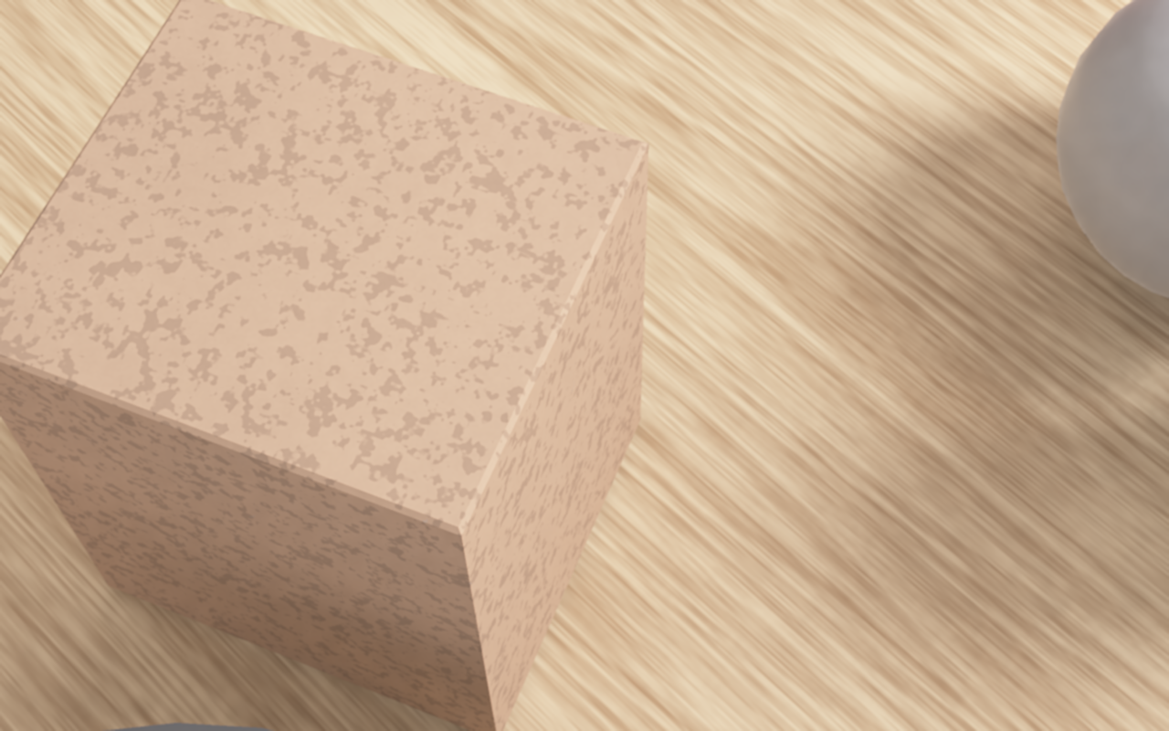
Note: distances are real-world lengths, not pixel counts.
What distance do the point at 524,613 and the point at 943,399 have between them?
104 mm

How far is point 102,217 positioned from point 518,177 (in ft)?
0.209

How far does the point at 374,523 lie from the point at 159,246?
5.5 cm

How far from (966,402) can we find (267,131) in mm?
158

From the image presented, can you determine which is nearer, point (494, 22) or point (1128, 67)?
point (1128, 67)

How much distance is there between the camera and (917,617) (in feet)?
1.155

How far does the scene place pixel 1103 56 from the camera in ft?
1.157

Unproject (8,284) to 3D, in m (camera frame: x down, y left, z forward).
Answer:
(-0.012, 0.086, 0.277)

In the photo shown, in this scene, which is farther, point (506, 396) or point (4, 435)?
point (4, 435)

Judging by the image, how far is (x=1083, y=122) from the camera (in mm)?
353

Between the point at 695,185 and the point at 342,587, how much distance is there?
0.140 m

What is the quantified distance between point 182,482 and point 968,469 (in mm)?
160

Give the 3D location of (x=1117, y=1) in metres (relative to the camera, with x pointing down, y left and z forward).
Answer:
(-0.083, -0.121, 0.422)

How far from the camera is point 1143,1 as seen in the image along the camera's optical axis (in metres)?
0.354

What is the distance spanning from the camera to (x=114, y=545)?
0.331m

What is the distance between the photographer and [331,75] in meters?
0.295

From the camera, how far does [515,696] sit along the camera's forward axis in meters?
0.342

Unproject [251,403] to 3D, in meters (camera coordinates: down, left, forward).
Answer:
(0.005, 0.048, 0.267)

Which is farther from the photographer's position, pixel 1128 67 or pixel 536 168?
pixel 1128 67

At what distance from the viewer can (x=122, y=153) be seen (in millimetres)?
288

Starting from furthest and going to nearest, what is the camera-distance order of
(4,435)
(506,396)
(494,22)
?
(494,22) → (4,435) → (506,396)

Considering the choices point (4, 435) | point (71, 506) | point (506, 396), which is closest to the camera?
point (506, 396)

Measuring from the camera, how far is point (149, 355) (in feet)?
0.888
